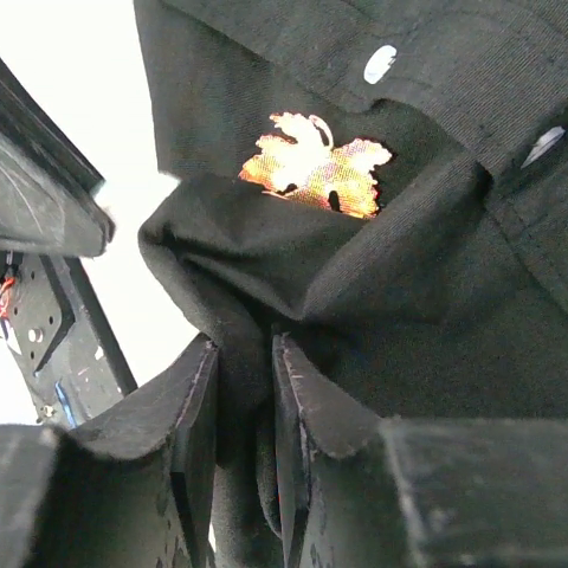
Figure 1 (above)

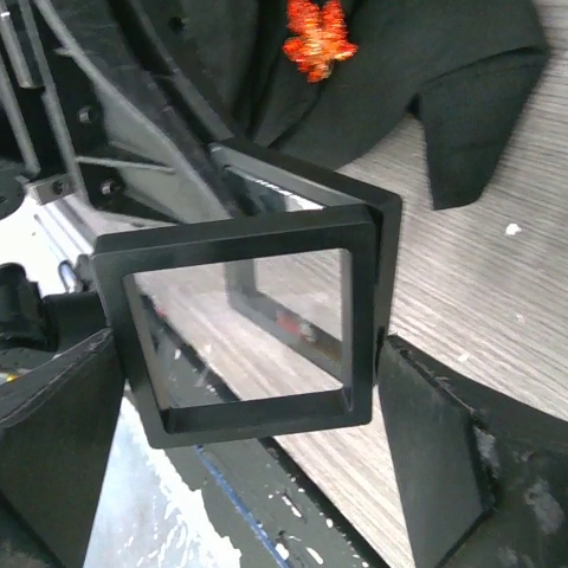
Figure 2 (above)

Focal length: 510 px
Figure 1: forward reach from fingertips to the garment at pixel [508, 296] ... 0.8 centimetres
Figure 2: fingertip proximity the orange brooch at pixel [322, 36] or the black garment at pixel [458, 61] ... the black garment
